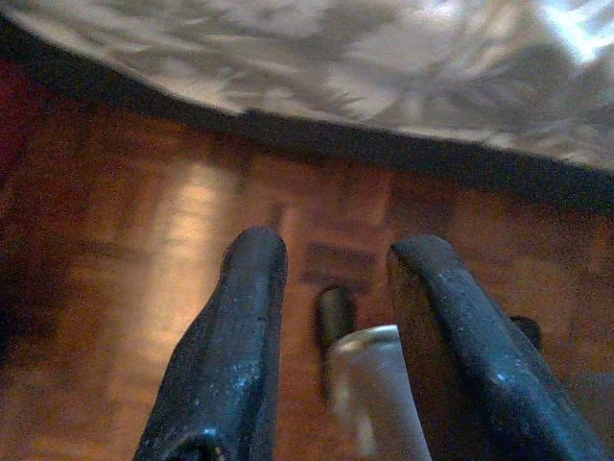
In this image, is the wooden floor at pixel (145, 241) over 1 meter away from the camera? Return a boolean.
False
